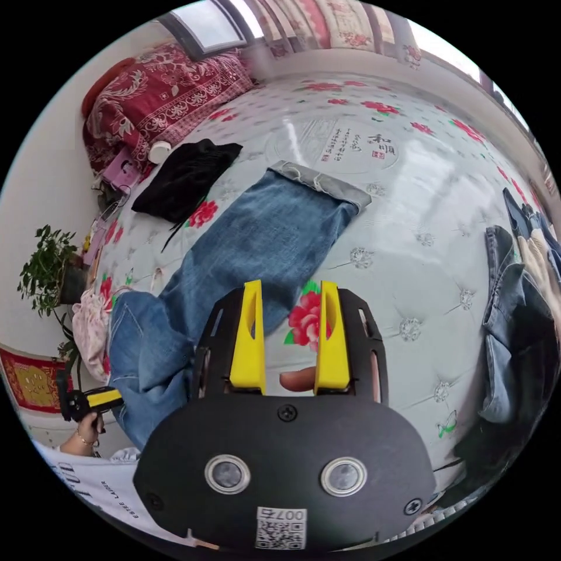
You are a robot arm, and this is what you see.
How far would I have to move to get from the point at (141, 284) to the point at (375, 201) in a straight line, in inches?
21.3in.
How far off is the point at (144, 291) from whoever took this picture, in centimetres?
31.7cm.
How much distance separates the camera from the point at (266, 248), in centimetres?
25.6cm.
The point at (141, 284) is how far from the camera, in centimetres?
32.6cm.
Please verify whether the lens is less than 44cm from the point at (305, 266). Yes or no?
Yes.
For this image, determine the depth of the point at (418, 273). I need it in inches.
7.6in.
